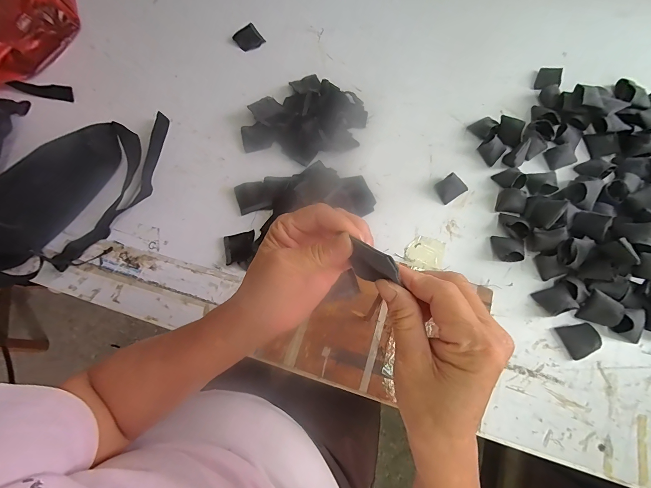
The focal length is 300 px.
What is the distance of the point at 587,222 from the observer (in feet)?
1.338

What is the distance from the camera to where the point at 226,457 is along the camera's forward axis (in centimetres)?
30.3

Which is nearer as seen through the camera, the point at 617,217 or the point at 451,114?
the point at 617,217

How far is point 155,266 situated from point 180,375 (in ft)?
0.832

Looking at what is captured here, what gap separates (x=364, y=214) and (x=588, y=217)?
0.302 m

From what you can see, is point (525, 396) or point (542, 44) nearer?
point (525, 396)

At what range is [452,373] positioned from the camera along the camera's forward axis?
6.22 inches

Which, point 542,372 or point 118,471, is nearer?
point 118,471

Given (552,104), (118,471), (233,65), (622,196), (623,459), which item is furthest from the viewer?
(233,65)

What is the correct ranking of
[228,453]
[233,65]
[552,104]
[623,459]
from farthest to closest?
[233,65], [552,104], [623,459], [228,453]

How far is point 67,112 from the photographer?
0.554m

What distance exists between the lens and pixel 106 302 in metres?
0.439

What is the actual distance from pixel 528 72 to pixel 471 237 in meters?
0.354

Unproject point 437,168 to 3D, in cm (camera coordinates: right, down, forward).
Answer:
(18.3, -12.4, 48.8)

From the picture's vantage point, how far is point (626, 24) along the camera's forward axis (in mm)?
580

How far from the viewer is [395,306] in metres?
0.188

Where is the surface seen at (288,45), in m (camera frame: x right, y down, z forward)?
(-0.074, -0.393, 0.590)

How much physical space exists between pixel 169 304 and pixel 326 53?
1.758 ft

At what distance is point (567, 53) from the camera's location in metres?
0.563

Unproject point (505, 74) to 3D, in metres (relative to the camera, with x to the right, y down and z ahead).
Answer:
(0.329, -0.310, 0.547)

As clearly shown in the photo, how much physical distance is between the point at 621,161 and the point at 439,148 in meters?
0.278

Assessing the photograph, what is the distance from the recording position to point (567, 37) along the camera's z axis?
580 mm

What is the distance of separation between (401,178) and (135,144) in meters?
0.403
